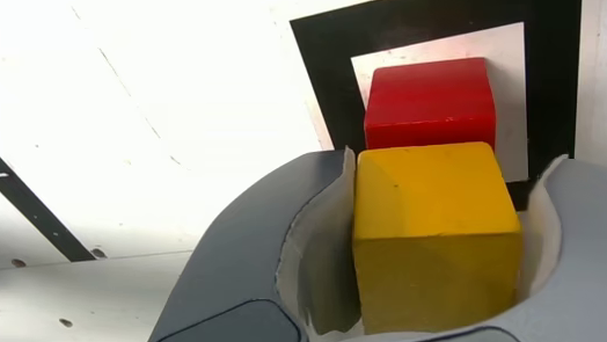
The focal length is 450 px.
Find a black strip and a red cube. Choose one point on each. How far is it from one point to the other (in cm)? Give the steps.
Black strip: pixel (9, 184), depth ≈ 23.8 cm
Red cube: pixel (429, 103), depth ≈ 14.4 cm
Gap across the image ≈ 20.8 cm
Depth gap = 23.8 - 14.4 = 9.4 cm
Straight-line distance = √(gap across the image² + depth gap²) = √(20.8² + 9.4²) = 22.8 cm
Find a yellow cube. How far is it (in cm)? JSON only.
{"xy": [437, 227], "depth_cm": 10.7}
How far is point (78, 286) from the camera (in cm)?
29.7
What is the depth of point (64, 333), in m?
0.34
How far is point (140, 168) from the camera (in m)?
0.22
